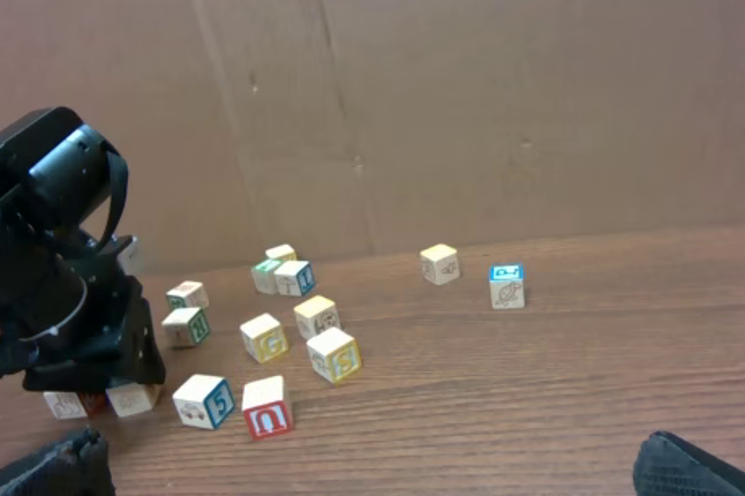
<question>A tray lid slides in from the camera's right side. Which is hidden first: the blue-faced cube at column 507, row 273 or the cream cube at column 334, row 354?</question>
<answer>the blue-faced cube</answer>
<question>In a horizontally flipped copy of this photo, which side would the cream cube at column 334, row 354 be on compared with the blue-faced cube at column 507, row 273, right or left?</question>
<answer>right</answer>
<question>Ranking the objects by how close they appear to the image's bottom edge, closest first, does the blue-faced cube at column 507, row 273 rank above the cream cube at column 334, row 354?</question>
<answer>no</answer>
